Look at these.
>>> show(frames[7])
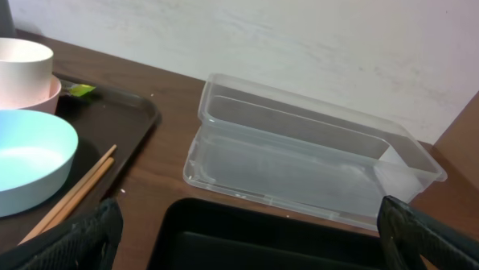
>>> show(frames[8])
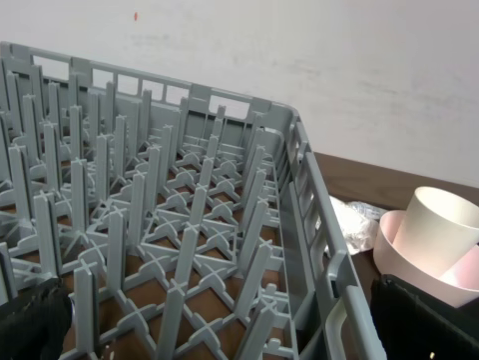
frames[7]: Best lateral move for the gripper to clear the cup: right.
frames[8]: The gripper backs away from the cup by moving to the left.
